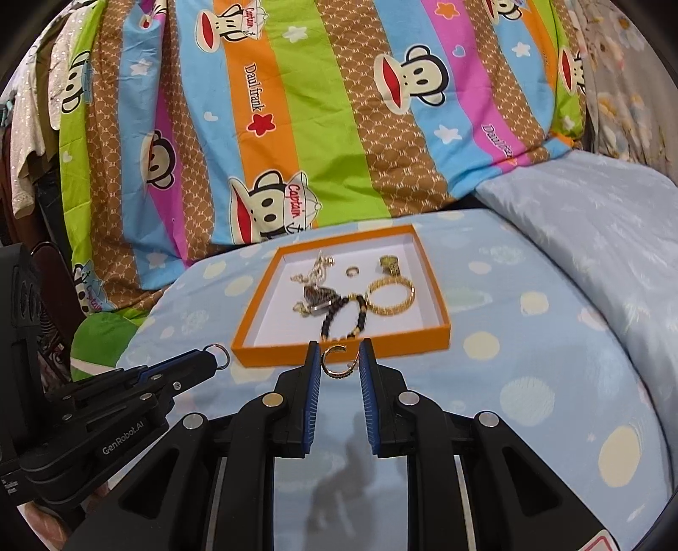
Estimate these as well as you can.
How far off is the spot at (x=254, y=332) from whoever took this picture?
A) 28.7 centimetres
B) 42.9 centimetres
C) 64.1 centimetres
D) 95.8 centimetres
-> A
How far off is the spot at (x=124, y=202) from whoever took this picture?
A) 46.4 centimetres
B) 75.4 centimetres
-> A
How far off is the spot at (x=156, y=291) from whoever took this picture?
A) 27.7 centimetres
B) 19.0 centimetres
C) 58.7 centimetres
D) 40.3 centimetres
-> C
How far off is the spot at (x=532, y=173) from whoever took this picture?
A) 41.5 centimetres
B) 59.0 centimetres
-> A
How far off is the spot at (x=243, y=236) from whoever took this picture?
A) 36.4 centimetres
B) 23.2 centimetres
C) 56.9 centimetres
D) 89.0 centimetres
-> C
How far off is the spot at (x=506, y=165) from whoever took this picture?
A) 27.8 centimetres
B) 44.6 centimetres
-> B
